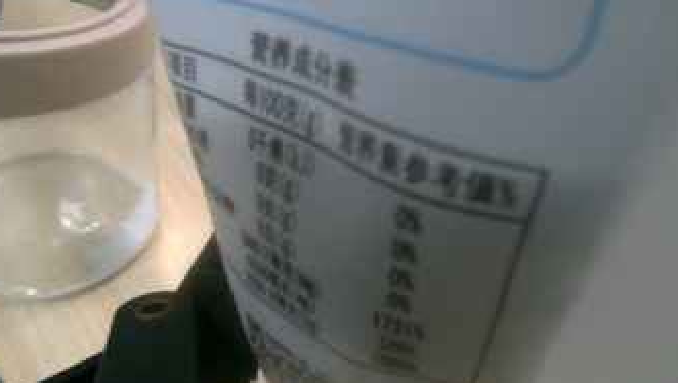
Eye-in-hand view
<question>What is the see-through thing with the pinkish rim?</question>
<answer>A clear jar</answer>
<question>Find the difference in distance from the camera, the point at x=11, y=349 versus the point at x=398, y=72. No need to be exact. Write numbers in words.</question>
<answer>ten centimetres</answer>
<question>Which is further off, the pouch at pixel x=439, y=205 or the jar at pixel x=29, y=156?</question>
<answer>the jar</answer>
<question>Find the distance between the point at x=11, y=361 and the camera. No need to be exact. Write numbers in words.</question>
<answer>fourteen centimetres</answer>
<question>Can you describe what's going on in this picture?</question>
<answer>A white package with a Chinese nutrition table printed on it fills most of the view, tilted and rather blurry. To the left, a clear jar with a pinkish-beige rim stands on a light wood-look surface. A dark piece, probably part of the gripper, shows at the bottom.</answer>
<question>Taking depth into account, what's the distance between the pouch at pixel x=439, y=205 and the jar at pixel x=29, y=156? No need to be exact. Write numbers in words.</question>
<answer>eleven centimetres</answer>
